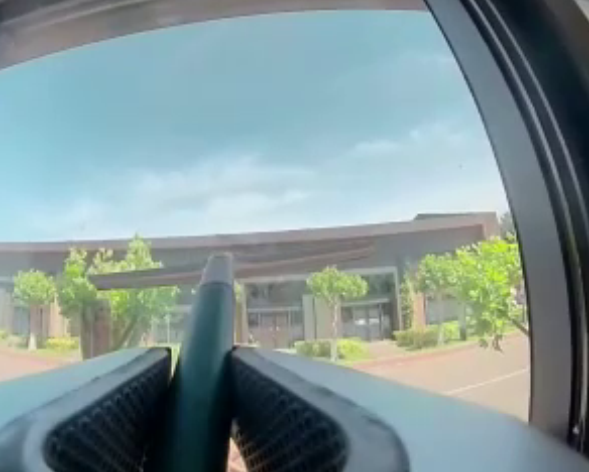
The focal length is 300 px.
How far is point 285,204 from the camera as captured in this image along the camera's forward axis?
319 millimetres

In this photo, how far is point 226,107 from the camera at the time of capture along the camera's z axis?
332mm

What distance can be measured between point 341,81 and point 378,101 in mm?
49

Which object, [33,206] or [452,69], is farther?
[452,69]

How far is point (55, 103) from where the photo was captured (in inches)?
12.16

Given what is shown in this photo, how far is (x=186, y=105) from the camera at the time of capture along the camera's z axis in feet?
1.08

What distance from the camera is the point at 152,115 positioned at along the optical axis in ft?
1.06

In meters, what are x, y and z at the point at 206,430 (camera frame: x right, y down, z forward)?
(-0.024, 0.062, 0.087)

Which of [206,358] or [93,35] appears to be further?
[93,35]

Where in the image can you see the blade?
[162, 275]

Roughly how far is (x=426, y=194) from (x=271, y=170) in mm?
168

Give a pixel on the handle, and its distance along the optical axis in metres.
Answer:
(190,456), 0.077 metres

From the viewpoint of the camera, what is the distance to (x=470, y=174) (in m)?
0.34

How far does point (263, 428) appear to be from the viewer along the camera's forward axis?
3.47 inches

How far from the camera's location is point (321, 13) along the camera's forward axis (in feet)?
1.21

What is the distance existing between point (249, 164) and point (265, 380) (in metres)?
0.27

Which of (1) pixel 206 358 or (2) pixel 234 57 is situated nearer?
(1) pixel 206 358

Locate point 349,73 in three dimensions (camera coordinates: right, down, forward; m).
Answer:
(0.076, -0.194, 0.351)

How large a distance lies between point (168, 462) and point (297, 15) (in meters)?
0.47
